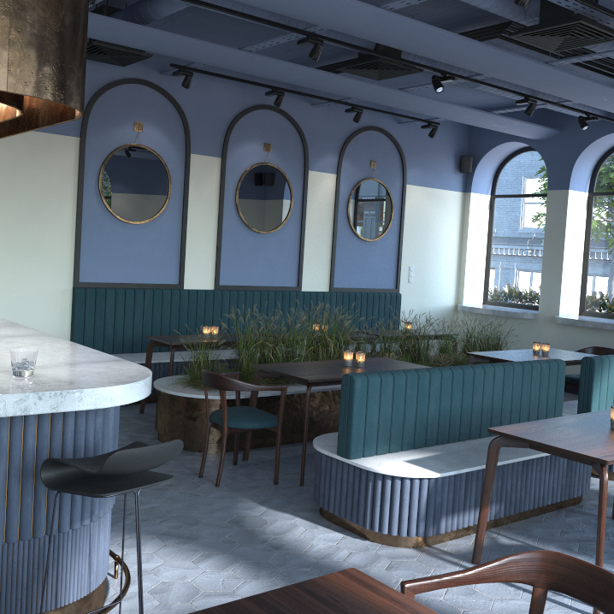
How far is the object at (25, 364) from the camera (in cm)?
301.8
